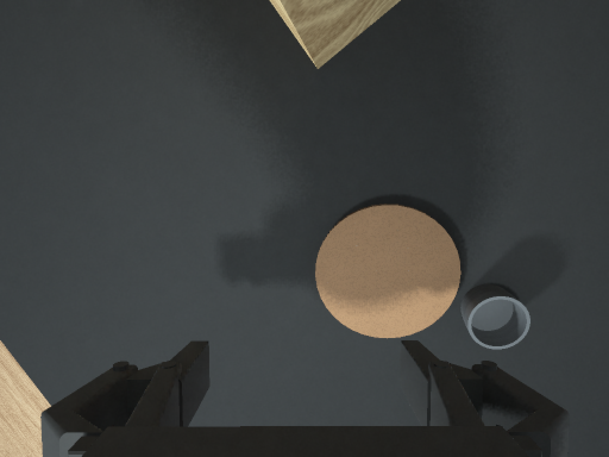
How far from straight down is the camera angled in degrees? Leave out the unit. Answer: 17
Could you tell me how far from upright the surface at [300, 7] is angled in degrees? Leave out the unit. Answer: 0
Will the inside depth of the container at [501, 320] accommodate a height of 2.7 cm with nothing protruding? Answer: no
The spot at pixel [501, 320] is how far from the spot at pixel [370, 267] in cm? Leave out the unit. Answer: 9.0
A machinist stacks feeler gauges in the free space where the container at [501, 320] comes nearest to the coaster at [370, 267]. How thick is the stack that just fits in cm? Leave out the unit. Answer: 0.6
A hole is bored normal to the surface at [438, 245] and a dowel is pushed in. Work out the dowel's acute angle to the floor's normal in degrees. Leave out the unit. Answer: 0
